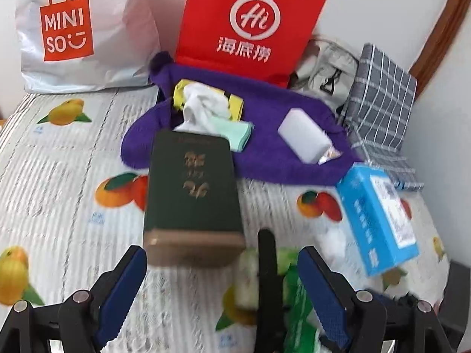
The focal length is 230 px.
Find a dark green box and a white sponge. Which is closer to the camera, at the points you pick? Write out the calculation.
Dark green box: at (190, 197), depth ≈ 18.4 cm
White sponge: at (303, 135), depth ≈ 32.7 cm
Depths: 18.4 < 32.7
Answer: dark green box
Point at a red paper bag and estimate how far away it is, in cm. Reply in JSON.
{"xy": [249, 13], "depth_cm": 29.6}
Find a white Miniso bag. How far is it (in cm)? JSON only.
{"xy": [75, 24], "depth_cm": 19.5}
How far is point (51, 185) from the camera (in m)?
0.212
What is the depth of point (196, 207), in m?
0.180
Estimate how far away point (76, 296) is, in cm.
6.7
